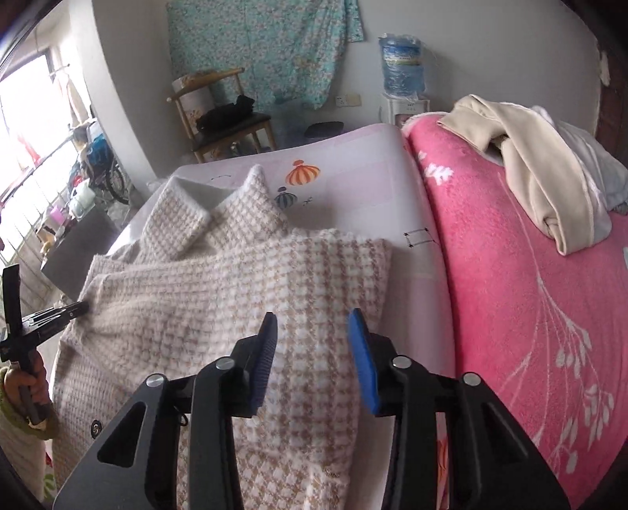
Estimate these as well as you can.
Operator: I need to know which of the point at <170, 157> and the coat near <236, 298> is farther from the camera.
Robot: The point at <170, 157>.
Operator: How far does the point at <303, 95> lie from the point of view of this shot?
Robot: 1347 mm.
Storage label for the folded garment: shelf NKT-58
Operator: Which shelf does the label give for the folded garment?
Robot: The label gives shelf NKT-58.
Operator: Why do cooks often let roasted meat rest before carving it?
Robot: Resting helps the meat hold on to its juices when it's cut.
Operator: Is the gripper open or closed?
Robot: It's open.
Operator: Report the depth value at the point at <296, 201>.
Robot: 346 mm.
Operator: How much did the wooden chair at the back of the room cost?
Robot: I can't tell the chair's price from a photo.
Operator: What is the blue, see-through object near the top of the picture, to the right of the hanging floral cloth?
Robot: It's a large water bottle sitting on a dispenser.
